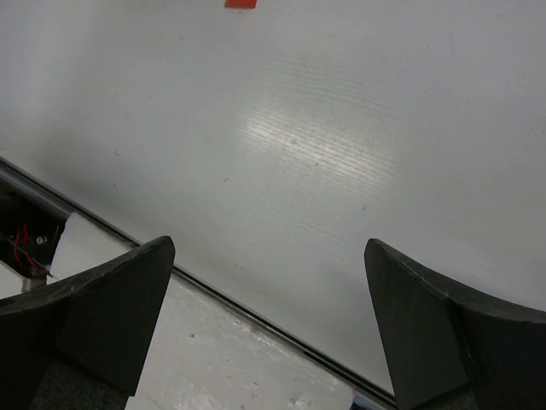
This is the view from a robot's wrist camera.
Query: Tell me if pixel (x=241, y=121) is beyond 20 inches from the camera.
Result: no
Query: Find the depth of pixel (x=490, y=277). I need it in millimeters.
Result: It's about 256 millimeters away.
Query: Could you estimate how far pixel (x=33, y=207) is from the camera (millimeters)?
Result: Pixel (x=33, y=207) sits about 457 millimeters away.
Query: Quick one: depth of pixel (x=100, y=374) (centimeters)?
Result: 9.1 centimeters or so.
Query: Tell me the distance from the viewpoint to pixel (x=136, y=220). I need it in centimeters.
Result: The camera is 39.7 centimeters from pixel (x=136, y=220).
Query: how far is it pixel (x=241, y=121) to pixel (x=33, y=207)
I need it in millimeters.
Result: ~332 millimeters
